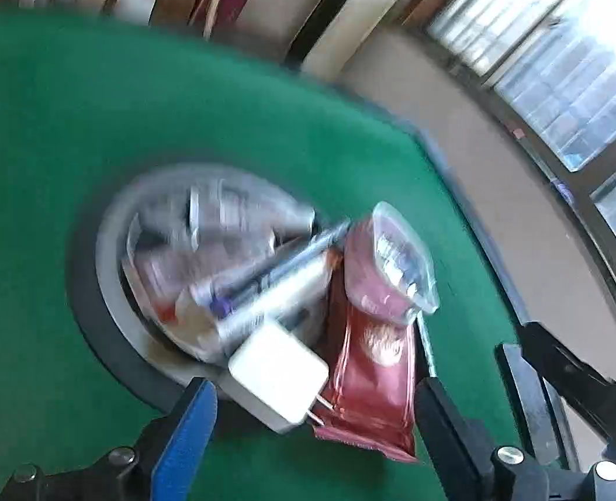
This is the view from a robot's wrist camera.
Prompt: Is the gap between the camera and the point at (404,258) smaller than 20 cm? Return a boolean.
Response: False

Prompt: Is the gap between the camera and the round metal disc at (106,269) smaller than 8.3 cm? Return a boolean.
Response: False

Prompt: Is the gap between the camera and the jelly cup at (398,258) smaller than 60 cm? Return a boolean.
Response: True

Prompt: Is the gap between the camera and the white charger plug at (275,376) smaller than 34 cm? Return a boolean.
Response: True

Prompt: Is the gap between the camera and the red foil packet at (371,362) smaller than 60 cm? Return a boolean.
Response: True

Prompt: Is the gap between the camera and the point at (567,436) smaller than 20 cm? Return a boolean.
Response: False

